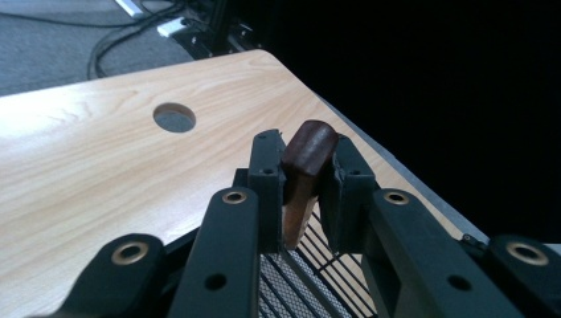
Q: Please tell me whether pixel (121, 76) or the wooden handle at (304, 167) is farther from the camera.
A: pixel (121, 76)
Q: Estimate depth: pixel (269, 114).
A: 418 millimetres
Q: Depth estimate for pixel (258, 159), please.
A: 91 millimetres
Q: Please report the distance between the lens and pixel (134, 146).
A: 297 millimetres
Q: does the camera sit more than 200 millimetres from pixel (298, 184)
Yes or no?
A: no
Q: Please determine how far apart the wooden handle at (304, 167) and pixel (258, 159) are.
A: 15 millimetres
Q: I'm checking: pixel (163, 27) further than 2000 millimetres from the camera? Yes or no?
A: no
